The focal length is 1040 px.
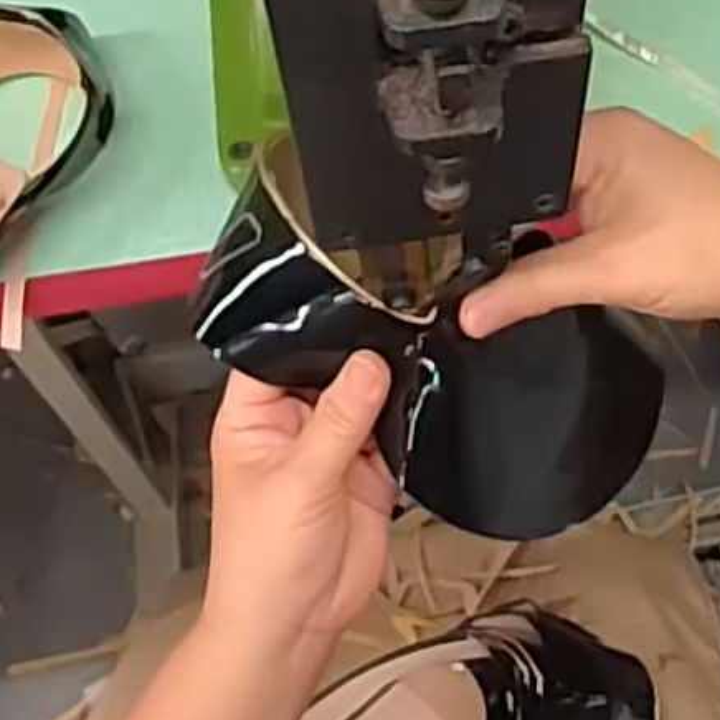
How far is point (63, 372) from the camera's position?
92.2 centimetres

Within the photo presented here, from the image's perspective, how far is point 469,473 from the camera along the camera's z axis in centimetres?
37.6

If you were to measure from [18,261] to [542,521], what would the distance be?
33.6cm

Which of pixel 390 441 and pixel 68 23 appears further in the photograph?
pixel 68 23

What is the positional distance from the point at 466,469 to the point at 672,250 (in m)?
0.109

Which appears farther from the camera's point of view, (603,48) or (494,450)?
(603,48)

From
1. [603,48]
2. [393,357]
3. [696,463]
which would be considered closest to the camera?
[393,357]

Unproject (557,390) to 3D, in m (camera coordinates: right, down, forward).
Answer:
(0.073, 0.011, 0.380)

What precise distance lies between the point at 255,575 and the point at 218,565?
2.1 centimetres

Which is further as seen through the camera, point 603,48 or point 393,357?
point 603,48

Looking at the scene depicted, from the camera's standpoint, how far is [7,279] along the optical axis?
570 millimetres

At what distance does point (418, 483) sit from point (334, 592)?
0.051 metres

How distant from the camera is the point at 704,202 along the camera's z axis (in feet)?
1.071

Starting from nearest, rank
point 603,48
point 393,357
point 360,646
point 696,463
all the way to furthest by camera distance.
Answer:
point 393,357 < point 603,48 < point 360,646 < point 696,463

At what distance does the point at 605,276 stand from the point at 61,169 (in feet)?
1.080

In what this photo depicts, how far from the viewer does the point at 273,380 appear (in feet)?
1.282

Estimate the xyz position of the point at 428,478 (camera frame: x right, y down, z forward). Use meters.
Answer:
(0.025, 0.042, 0.374)

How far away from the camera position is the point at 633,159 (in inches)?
12.90

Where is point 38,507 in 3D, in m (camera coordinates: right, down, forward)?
(-0.368, 0.167, 1.250)

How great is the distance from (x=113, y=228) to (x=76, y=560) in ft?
2.430

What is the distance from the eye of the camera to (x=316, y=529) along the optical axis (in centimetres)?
37.0

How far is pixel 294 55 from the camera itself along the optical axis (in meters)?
0.238

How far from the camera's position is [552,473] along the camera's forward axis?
1.250 feet
